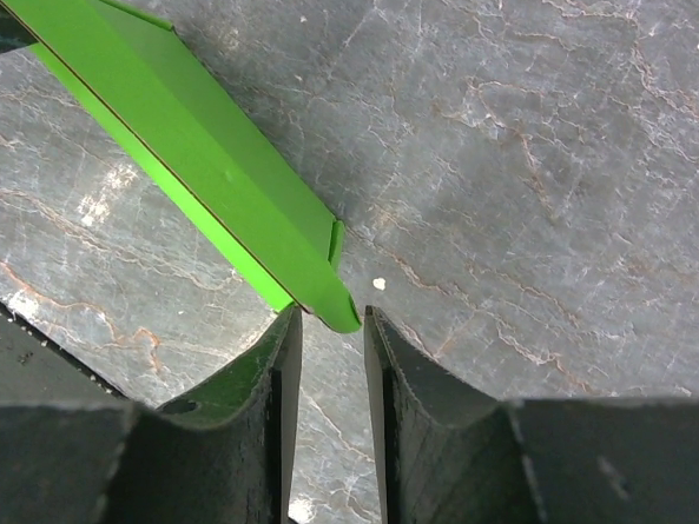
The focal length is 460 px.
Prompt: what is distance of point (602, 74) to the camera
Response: 8.9 inches

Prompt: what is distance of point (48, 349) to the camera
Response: 10.0 inches

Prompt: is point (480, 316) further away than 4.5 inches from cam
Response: yes

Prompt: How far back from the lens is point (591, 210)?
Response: 9.6 inches

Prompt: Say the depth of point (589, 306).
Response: 10.1 inches

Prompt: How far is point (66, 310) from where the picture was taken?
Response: 9.7 inches

